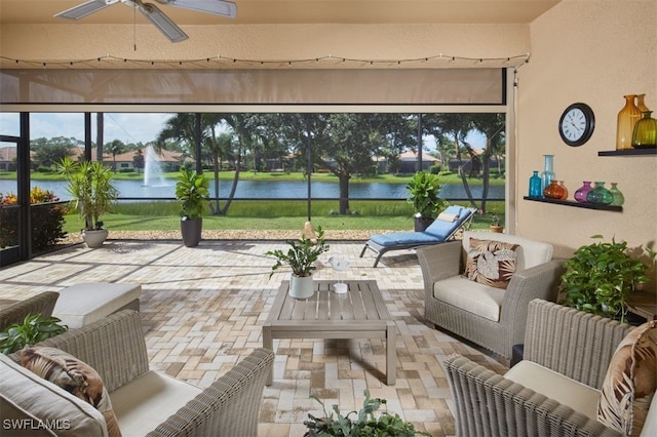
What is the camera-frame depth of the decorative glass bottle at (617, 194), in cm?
334.4
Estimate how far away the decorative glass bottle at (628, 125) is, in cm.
309.6
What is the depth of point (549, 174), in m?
4.24
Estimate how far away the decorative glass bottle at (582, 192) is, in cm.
364.1
